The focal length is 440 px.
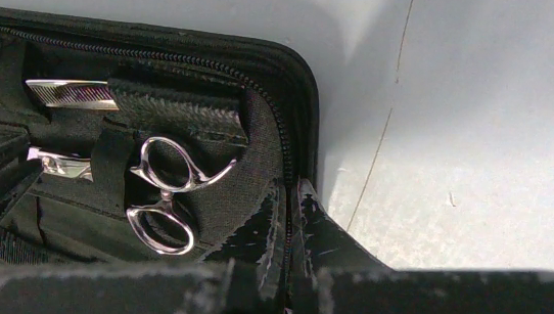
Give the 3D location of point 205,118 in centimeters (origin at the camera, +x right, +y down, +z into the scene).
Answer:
(-2.4, -1.3, 15.1)

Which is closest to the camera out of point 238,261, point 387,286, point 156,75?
point 387,286

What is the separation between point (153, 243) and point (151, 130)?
0.052 meters

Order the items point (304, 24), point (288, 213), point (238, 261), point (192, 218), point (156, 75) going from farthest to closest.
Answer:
point (192, 218)
point (156, 75)
point (304, 24)
point (288, 213)
point (238, 261)

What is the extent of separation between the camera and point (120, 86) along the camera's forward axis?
160 millimetres

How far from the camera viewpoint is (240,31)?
147 millimetres

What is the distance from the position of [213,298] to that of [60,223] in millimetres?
215

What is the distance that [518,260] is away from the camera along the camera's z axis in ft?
0.459

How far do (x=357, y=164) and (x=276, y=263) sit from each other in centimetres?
7.7

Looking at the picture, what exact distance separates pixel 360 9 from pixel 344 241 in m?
0.072

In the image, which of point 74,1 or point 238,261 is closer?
point 238,261

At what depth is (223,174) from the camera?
0.162 meters

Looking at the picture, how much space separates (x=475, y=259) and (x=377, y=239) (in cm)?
3.3

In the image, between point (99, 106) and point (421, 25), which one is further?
point (99, 106)

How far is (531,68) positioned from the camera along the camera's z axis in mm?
115

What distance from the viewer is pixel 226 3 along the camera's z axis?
0.145 meters

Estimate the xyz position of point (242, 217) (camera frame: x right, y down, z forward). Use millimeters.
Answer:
(-13, 23, 170)

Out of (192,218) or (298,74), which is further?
(192,218)

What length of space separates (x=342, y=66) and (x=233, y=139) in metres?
0.045

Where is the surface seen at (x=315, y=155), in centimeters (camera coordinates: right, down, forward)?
(1.3, 0.0, 15.2)

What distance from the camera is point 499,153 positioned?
128 mm

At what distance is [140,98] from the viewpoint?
0.519 feet

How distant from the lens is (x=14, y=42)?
17.8cm
